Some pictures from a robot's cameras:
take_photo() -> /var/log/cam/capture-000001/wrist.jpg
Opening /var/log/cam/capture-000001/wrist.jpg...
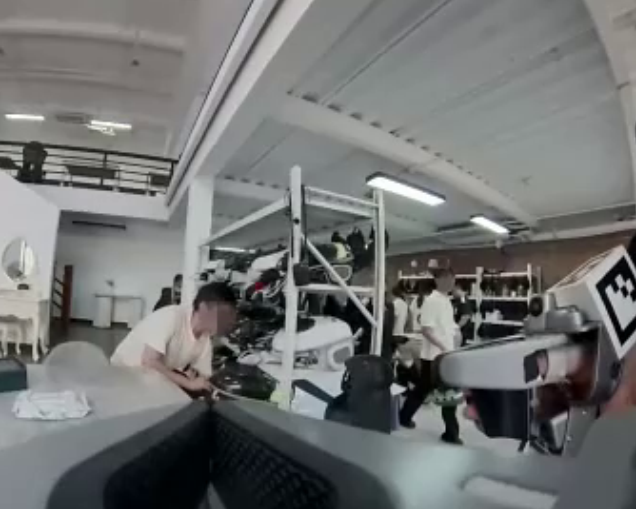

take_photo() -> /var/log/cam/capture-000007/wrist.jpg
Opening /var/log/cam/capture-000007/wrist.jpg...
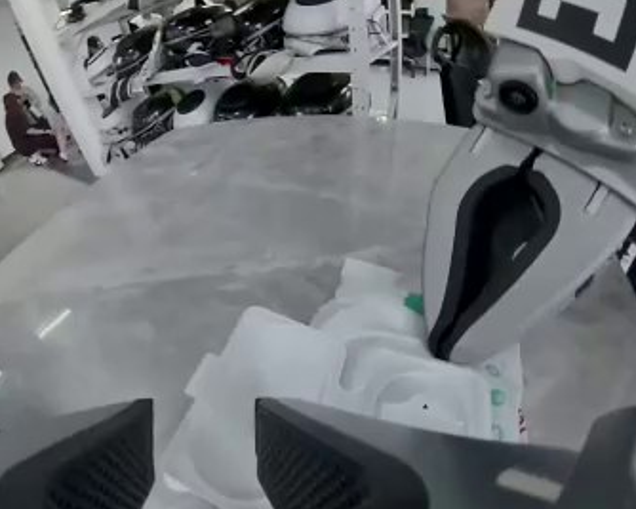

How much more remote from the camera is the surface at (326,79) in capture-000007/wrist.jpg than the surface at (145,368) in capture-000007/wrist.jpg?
3.4 feet
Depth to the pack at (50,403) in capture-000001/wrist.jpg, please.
1.7 feet
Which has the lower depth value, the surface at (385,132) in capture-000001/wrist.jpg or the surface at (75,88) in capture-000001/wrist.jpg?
The surface at (385,132) in capture-000001/wrist.jpg
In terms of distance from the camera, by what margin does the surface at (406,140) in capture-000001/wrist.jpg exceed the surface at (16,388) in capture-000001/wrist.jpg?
8.9 feet
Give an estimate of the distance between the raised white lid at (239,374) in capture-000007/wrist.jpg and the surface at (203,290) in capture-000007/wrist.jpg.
0.4 feet
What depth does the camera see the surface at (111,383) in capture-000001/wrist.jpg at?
2.7 feet
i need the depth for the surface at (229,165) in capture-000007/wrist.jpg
1.2 feet
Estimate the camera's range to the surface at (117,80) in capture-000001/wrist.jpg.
18.5 feet
